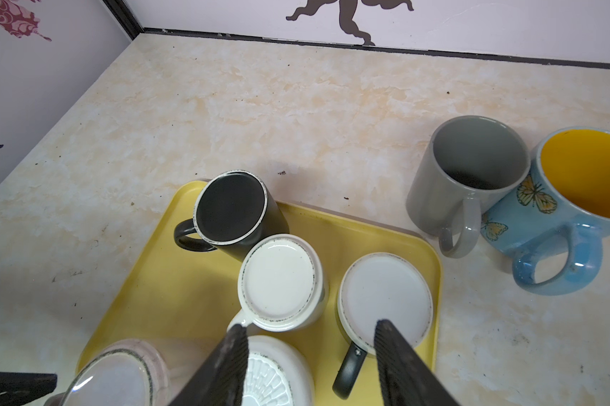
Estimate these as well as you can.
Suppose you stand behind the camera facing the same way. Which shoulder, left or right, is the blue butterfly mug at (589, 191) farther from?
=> left
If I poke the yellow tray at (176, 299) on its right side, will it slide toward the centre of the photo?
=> no
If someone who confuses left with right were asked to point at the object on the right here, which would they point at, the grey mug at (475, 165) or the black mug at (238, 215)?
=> the black mug
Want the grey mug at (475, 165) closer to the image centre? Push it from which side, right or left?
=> right
